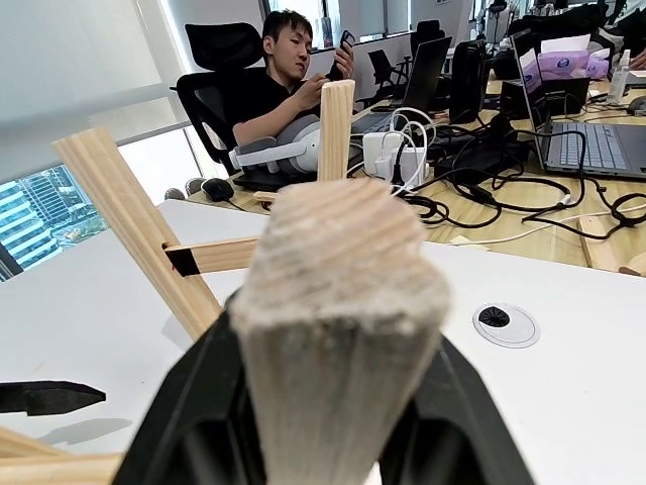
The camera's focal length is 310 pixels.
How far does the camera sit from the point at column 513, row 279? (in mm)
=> 306
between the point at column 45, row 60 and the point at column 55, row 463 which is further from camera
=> point at column 45, row 60
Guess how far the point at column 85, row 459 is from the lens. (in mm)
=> 111
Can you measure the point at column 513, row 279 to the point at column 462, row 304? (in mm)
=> 62
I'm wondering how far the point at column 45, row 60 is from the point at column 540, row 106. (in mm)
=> 1721
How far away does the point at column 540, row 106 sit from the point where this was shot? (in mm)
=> 620
